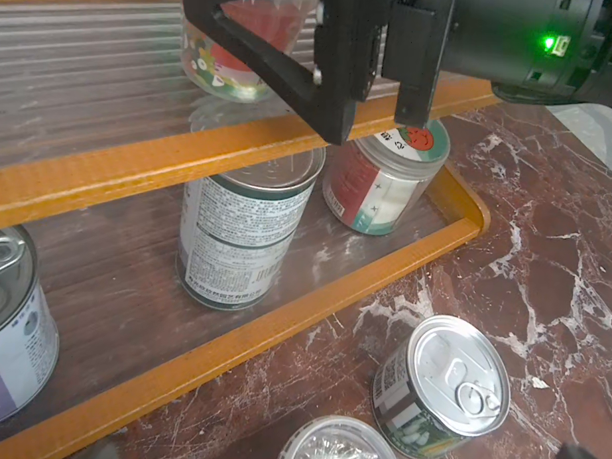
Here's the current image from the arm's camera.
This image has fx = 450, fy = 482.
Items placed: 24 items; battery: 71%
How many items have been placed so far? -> 24 items
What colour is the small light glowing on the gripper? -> The small light is green.
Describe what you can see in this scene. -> A black gripper reaches in from the top over a shelf unit with orange-brown wooden edges. Several cans and containers stand on the shelves, and more sit in front on a dark reddish-brown marbled surface.
What is the depth value of pixel x=201, y=161? A rough figure will do. Spell it out. -> one hundred ninety-three millimetres
